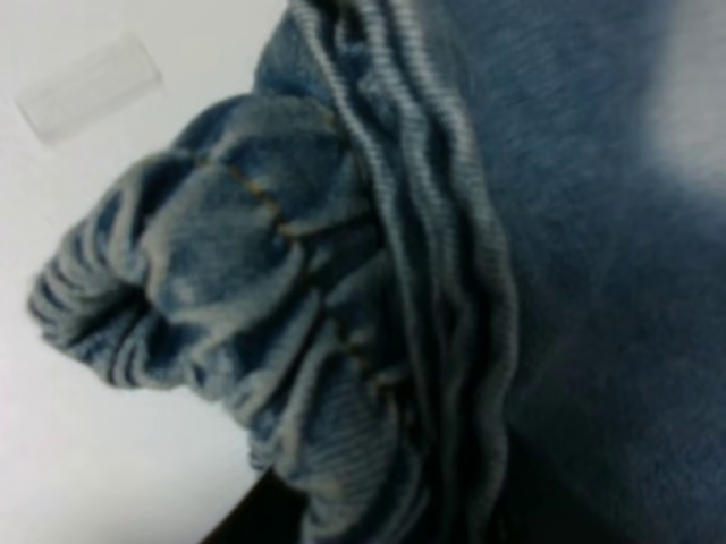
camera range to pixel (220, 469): 14 cm
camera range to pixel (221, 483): 14 cm
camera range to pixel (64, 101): 14 cm
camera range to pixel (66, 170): 14 cm
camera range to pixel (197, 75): 15 cm
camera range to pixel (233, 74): 15 cm
